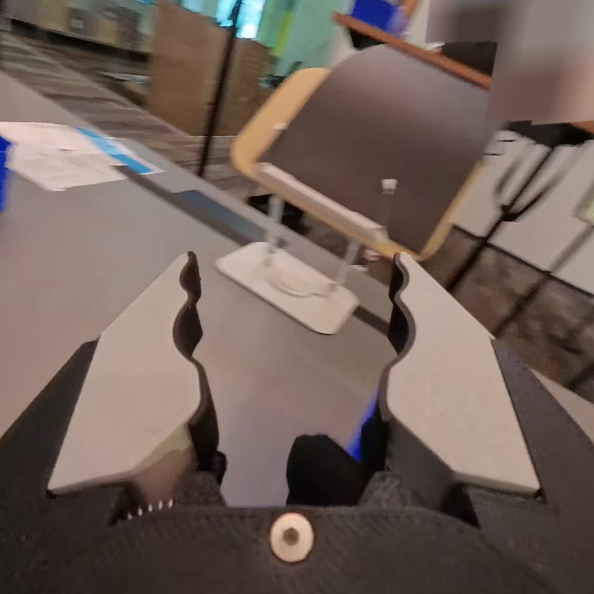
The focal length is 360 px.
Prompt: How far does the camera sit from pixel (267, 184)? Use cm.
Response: About 53.5 cm

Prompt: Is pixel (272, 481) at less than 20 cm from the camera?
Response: No

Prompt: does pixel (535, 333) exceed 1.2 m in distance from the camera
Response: Yes

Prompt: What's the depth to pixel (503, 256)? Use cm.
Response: About 432.7 cm

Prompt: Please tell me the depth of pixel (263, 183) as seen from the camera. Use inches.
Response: About 21.2 in

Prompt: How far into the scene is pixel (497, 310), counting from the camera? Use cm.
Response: About 283.8 cm

